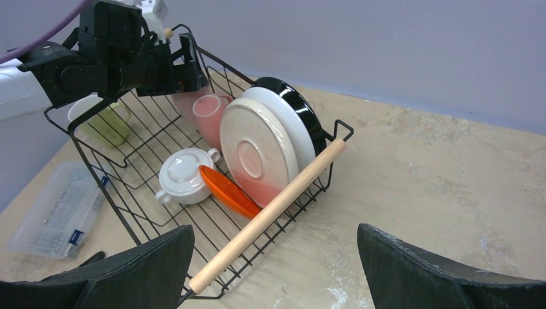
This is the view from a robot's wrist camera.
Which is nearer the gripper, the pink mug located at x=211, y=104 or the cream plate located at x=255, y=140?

cream plate

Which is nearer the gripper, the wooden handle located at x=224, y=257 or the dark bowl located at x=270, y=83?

wooden handle

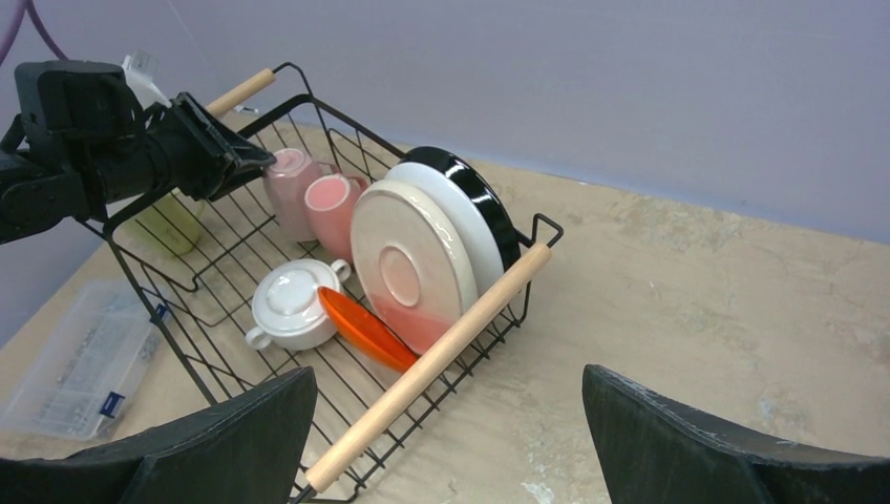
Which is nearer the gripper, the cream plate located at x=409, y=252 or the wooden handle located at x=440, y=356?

wooden handle

